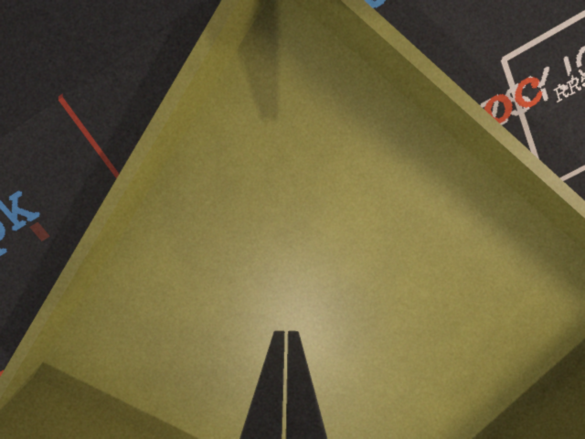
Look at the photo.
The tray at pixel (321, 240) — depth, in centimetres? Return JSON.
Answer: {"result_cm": 18.5}
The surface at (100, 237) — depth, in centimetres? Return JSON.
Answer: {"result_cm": 14.5}
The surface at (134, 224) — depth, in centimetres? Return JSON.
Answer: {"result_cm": 17.9}
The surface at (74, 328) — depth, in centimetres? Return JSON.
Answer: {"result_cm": 19.6}
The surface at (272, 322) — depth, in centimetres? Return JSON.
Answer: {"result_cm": 20.0}
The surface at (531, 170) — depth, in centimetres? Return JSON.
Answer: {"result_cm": 13.9}
